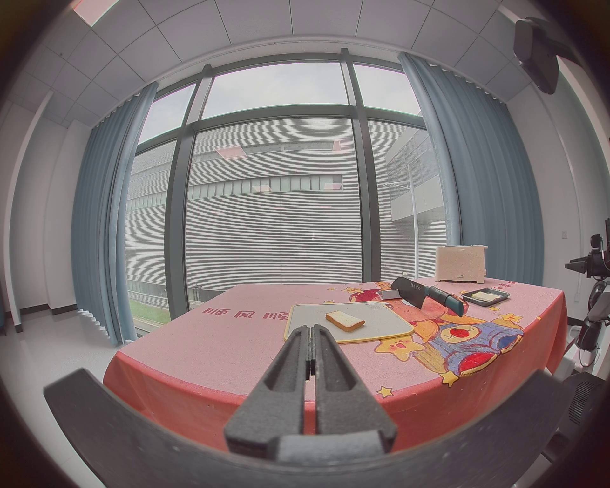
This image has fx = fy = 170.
Out of the spot at pixel <159, 285> and the spot at pixel <194, 339>, closest to the camera is the spot at pixel <194, 339>.
The real-world distance between the spot at pixel <247, 168> and the spot at pixel <159, 285> is approximately 126.1 centimetres.
The estimated distance from the spot at pixel <210, 258> to the spot at pixel <194, 339> is 106.0 centimetres.
Of the spot at pixel <382, 240> and the spot at pixel <424, 354>, nearest the camera position is the spot at pixel <424, 354>.
A straight line from the spot at pixel <203, 191> to the spot at pixel <424, 354> would be 152.8 centimetres long.
In camera coordinates, the spot at pixel <210, 258> has a depth of 117.8 centimetres.
Looking through the camera, the spot at pixel <247, 168> is about 117.5 centimetres away.
